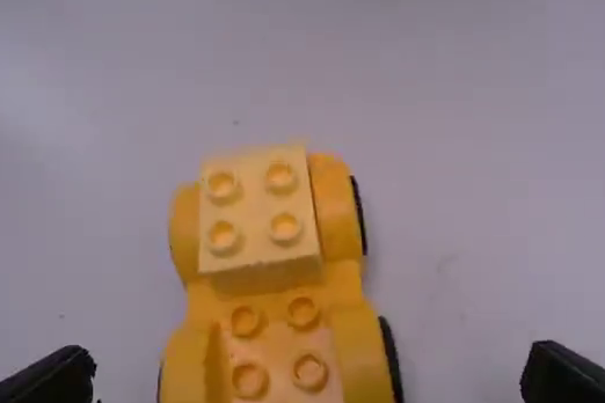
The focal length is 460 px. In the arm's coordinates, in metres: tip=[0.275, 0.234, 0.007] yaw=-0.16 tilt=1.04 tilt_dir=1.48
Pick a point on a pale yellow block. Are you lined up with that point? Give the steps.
Pale yellow block: pixel (260, 211)
Going straight down, the gripper lands at: (320, 392)
Gap right in the picture ≈ -0.014 m
Gap up in the picture ≈ 0.044 m
Picture right, in the arm's axes = (cos(yaw), sin(yaw)) = (cos(-0.16), sin(-0.16)) = (0.987, -0.159)
Picture up, in the arm's axes = (-sin(yaw), cos(yaw)) = (0.159, 0.987)
Move = gap right · picture right + gap up · picture up = -0.014 · (0.987, -0.159) + 0.044 · (0.159, 0.987) = (-0.007, 0.046) m
Target = tip + move = (0.275, 0.234) + (-0.007, 0.046) = (0.268, 0.280) m
Distance to move = √((-0.007)² + 0.046²) = 0.047 m
Lined up (within 0.02 m)? 0.047 ≥ 0.02, so no
